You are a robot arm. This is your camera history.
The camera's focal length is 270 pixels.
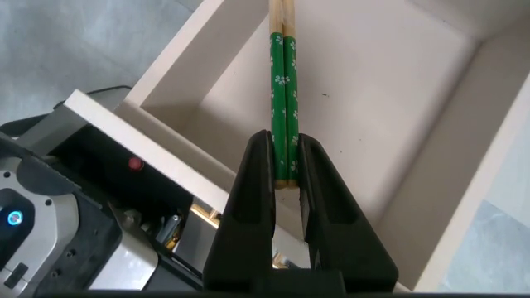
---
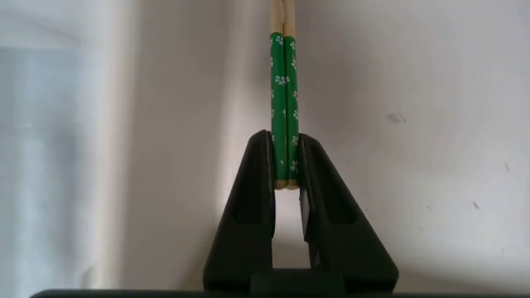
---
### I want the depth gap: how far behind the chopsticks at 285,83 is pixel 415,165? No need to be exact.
93mm.

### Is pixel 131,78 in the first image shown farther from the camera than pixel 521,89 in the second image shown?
Yes.

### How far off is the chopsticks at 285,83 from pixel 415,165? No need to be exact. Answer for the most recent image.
155mm.

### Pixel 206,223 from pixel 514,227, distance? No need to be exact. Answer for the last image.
248mm.

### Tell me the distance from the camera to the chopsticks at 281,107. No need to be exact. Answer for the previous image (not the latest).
123mm.

